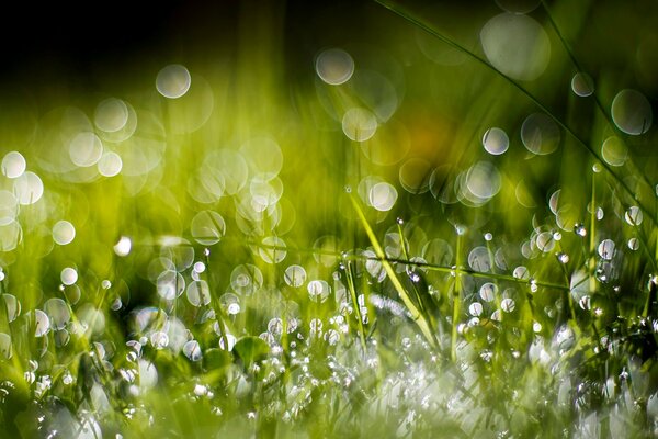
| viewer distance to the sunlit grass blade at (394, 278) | 0.365 metres |
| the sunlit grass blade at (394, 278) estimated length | 0.050 metres |
